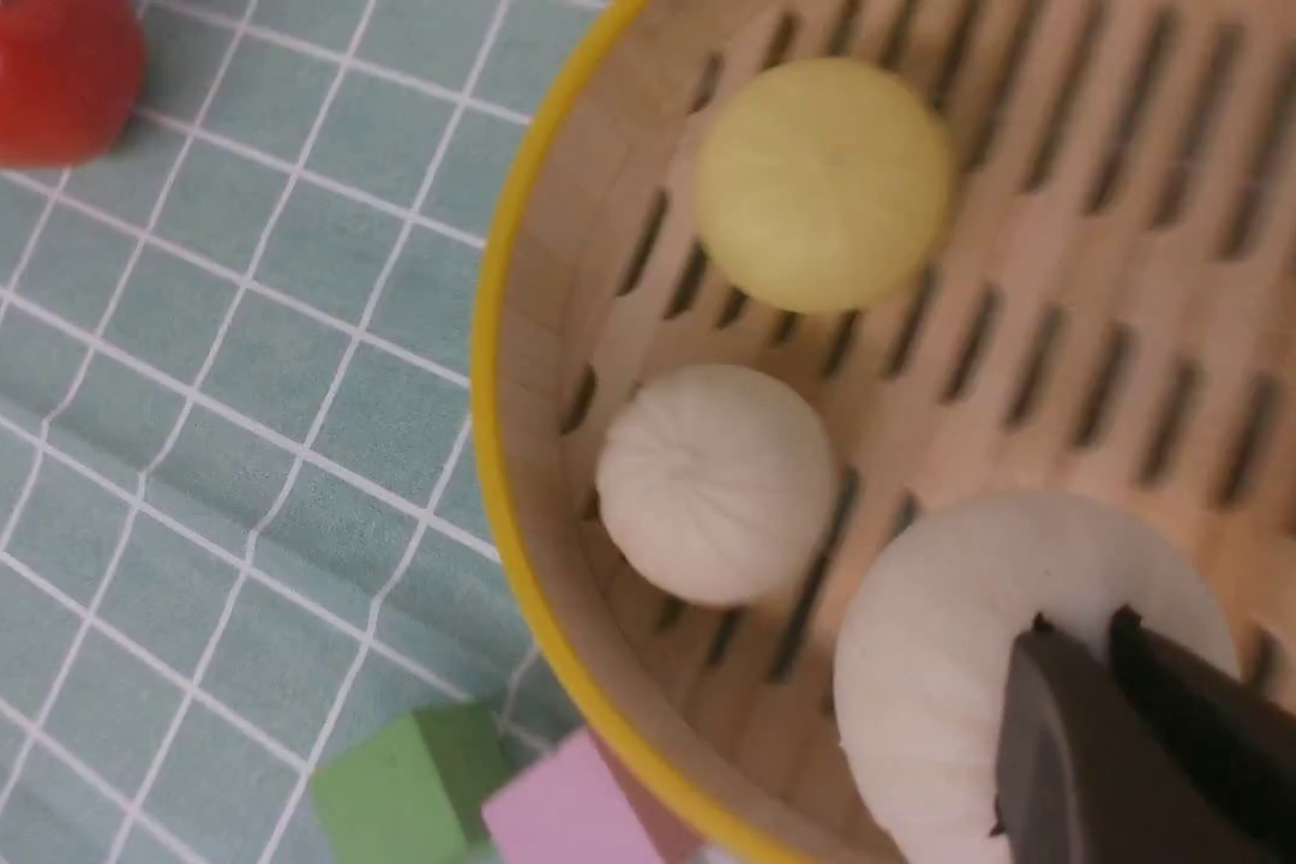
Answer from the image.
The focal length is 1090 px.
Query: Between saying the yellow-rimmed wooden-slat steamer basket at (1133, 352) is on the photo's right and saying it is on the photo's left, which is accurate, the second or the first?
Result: the first
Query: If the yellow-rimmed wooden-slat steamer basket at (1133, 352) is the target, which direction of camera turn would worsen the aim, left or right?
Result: left
